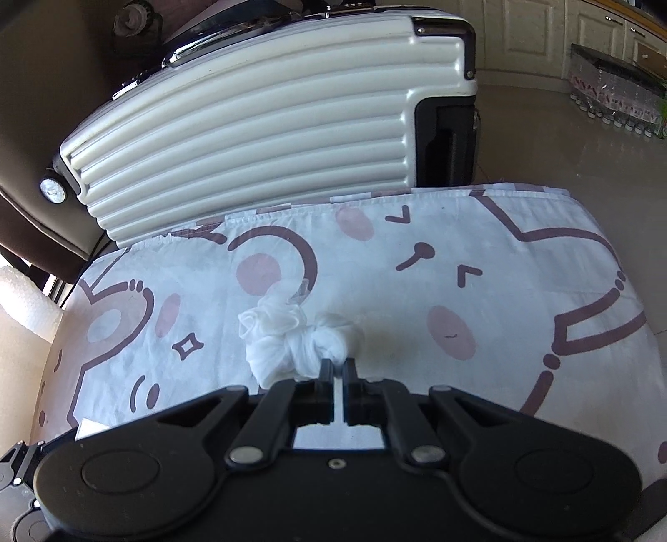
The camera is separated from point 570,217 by 252mm.
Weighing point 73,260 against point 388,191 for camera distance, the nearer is point 388,191.
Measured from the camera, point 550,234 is 246mm away.
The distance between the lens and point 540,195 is 269mm.
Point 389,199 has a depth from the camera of 289mm.
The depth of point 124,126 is 225mm.
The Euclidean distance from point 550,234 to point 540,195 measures 53mm.
